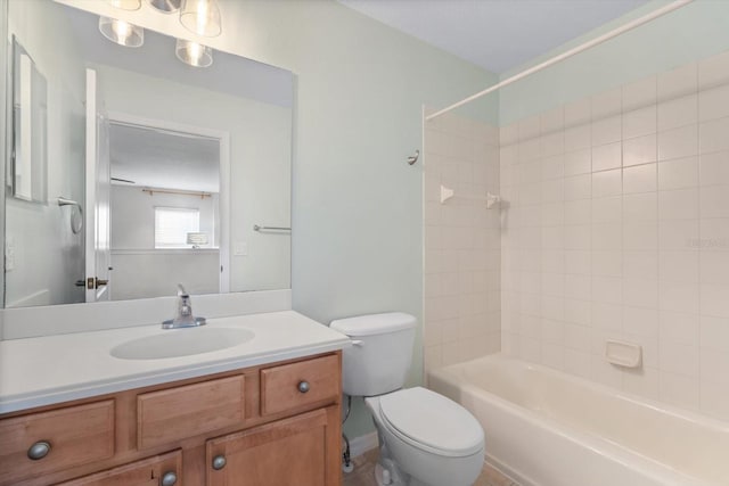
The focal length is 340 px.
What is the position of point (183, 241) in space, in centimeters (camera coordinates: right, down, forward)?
(-74, 0, 140)

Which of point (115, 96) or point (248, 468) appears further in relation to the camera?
point (115, 96)

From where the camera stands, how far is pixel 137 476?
849mm

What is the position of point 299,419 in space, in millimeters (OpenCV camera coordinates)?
(-211, 570, 1095)

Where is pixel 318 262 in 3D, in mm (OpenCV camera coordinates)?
(-231, 97, 1698)

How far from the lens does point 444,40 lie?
206 centimetres

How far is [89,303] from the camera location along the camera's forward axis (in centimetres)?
122

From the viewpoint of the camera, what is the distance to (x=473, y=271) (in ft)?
7.52

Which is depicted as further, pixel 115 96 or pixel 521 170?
pixel 521 170

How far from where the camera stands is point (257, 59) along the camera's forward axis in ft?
5.01

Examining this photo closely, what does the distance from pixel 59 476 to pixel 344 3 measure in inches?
83.0

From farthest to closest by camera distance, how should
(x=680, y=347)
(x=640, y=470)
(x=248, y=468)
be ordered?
(x=680, y=347) → (x=640, y=470) → (x=248, y=468)

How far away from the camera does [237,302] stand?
1.49 m

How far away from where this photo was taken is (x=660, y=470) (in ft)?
3.86

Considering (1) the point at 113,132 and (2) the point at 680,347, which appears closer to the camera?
(1) the point at 113,132

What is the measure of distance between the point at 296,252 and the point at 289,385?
70cm

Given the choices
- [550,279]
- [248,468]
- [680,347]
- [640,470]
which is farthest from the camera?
[550,279]

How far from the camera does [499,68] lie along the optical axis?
7.93ft

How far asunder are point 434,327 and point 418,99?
1402 millimetres

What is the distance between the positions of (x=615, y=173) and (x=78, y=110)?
2487 millimetres

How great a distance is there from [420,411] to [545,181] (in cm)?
164

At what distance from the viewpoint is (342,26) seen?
1.76 metres

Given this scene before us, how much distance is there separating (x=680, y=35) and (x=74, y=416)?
2.76 m
